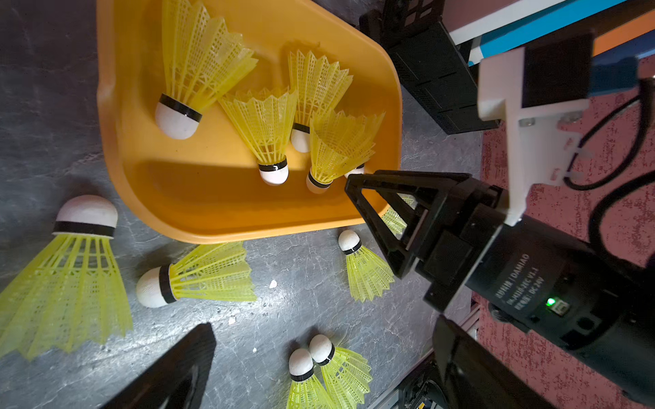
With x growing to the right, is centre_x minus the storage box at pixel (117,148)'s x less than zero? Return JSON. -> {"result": "no"}
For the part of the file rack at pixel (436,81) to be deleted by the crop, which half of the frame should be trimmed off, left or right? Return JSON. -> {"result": "right"}
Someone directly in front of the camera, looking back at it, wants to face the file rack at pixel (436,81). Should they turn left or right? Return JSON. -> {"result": "left"}
